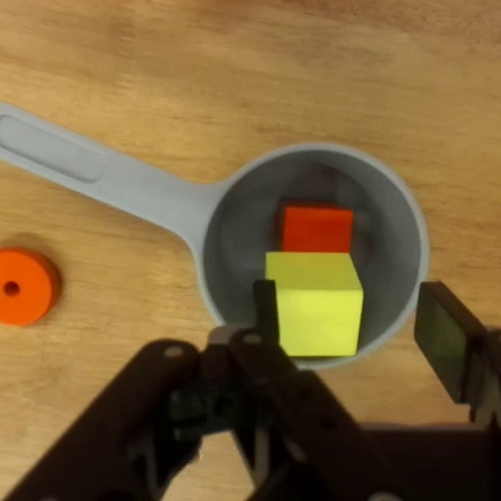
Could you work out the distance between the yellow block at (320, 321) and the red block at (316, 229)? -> approximately 1.6 inches
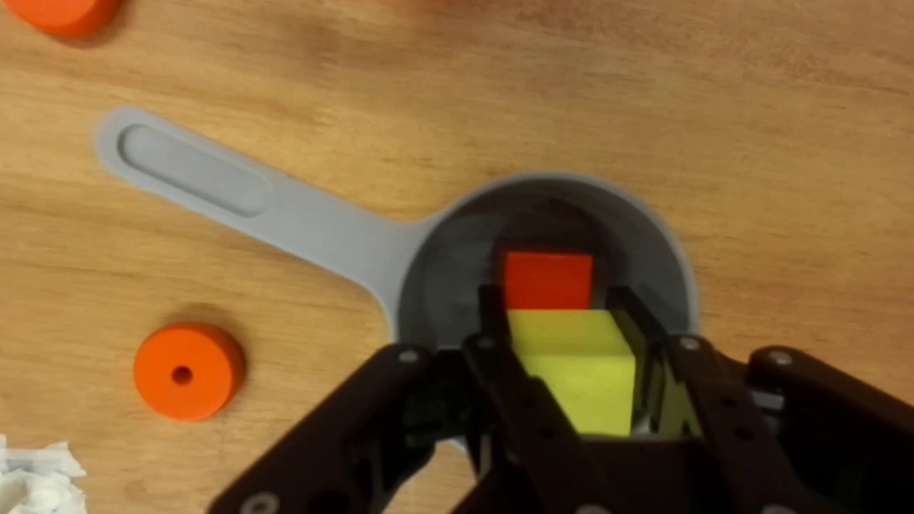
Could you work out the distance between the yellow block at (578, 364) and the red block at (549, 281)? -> approximately 1.4 inches
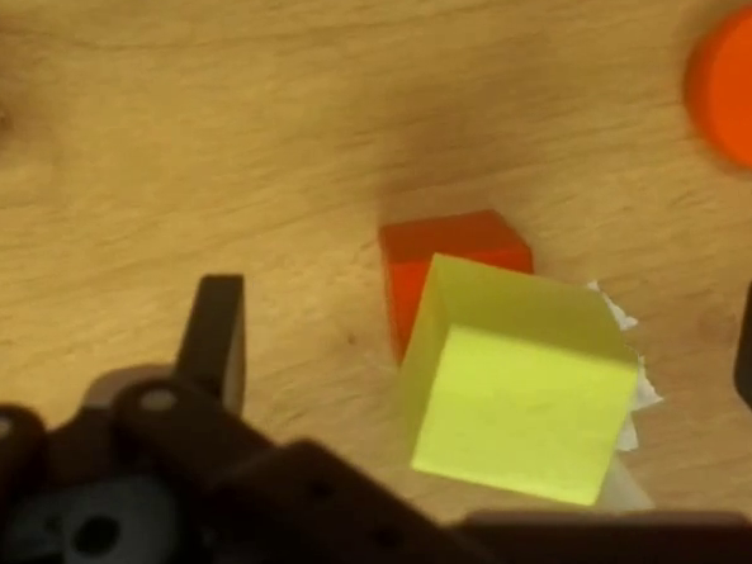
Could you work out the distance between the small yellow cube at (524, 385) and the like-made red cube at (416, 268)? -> approximately 1.5 inches
